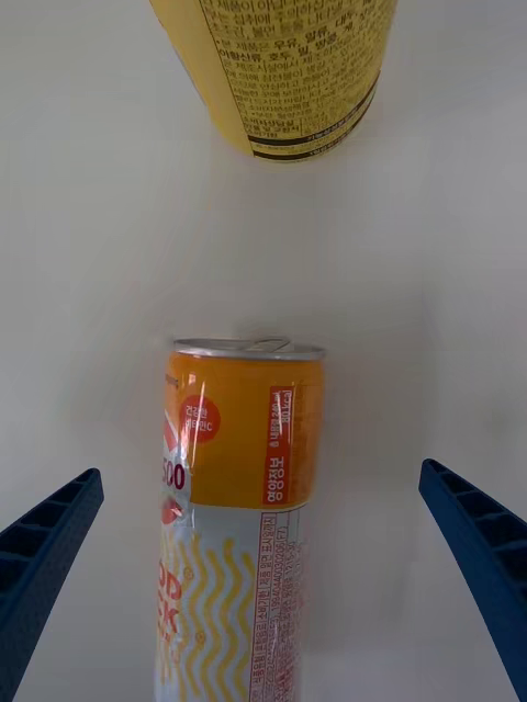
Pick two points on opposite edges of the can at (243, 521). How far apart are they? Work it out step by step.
Actual span ≈ 4.3 cm
Endpoints: (161, 518), (299, 523)
Apparent span = √((299 - 161)² + (523 - 518)²) = 138 px
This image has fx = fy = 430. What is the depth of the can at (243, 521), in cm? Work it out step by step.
Depth = focal length × actual span / apparent span = 430 × 4.3 / 138 = 13.4 cm
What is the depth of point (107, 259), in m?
0.175
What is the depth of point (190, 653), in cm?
12.8
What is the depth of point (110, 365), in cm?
17.8
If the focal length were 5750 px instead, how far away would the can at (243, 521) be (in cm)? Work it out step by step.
Depth = focal length × actual span / apparent span = 5750 × 4.3 / 138 = 179.2 cm
